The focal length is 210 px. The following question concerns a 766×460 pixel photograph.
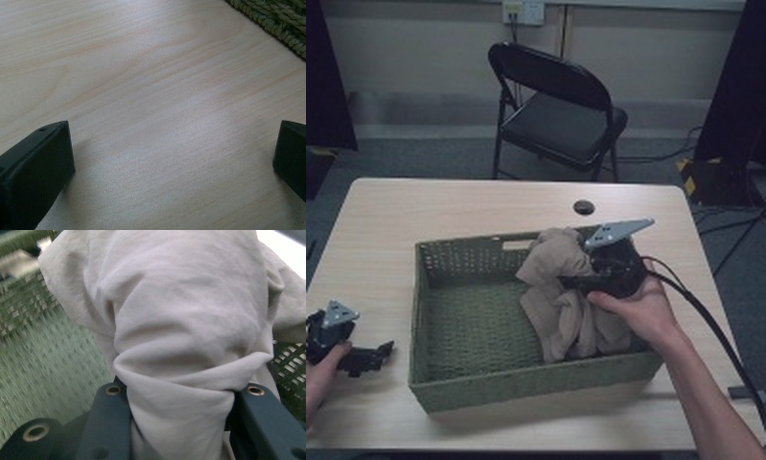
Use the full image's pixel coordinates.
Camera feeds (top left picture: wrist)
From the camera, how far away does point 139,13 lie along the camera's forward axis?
198 millimetres

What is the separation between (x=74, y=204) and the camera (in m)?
0.12

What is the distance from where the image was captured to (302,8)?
0.528ft

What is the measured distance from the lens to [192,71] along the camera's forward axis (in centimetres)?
16.6

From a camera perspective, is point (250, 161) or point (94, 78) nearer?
point (250, 161)

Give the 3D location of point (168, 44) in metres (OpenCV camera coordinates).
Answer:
(0.014, -0.061, 0.179)

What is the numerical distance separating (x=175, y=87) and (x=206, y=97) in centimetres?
2.4

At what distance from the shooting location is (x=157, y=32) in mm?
187

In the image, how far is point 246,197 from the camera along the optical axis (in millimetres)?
122

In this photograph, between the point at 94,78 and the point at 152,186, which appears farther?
the point at 94,78

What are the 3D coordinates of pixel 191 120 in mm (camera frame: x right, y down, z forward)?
(27, 4, 146)

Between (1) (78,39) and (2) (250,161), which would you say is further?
(1) (78,39)

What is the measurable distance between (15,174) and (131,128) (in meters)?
0.08

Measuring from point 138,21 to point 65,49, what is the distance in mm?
70

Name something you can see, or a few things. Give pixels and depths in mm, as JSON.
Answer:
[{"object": "counter", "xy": [141, 72], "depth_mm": 166}]

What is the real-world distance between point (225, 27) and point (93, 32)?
0.395ft

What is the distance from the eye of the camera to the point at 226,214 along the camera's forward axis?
0.389ft

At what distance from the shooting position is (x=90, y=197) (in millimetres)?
124
